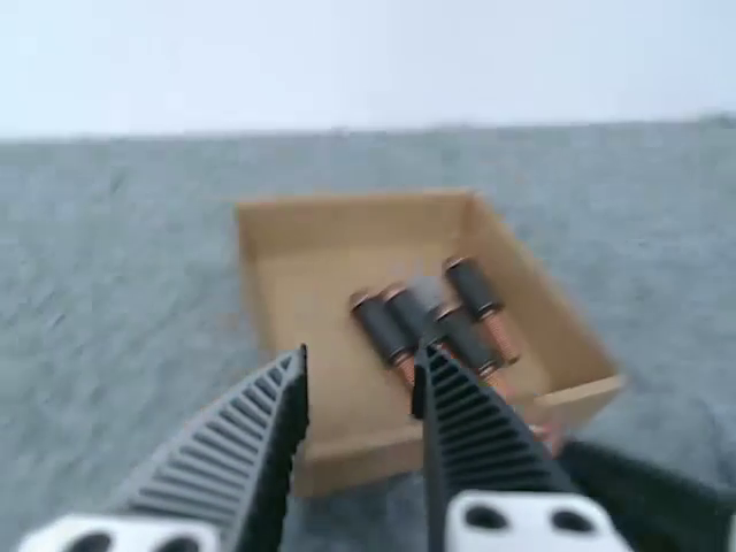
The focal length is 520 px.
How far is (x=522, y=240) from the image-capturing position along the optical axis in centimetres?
36.1

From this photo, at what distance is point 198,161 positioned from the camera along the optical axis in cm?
36.8

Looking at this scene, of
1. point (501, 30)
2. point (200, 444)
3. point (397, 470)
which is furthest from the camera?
point (501, 30)

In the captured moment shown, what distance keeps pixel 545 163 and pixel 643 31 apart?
0.192 m

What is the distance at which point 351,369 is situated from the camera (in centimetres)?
25.9

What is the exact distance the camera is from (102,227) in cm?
30.7

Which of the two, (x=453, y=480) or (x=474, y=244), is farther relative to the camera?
(x=474, y=244)

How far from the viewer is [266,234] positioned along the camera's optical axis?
29.4 cm

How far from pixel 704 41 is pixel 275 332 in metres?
0.563

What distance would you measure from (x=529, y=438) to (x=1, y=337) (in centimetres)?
25.3

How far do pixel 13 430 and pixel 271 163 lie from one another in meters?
0.236

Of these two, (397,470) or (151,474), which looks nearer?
(151,474)

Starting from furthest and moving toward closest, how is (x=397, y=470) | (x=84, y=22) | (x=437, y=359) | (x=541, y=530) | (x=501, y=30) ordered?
1. (x=501, y=30)
2. (x=84, y=22)
3. (x=397, y=470)
4. (x=437, y=359)
5. (x=541, y=530)

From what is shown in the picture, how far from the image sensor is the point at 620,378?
0.233 meters

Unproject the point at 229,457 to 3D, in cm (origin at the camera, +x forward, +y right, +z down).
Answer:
(8.8, -2.3, 3.0)

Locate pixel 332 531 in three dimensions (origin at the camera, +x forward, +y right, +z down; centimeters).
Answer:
(20.5, -1.3, 10.0)

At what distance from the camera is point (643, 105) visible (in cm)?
57.8

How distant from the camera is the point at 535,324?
0.942 feet

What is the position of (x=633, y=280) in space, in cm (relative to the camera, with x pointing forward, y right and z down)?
(34.9, 17.8, 0.0)

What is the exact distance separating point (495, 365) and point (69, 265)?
233 millimetres

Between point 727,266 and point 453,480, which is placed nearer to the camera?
point 453,480

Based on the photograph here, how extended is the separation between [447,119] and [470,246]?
0.624 feet

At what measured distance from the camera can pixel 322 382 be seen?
0.251 metres
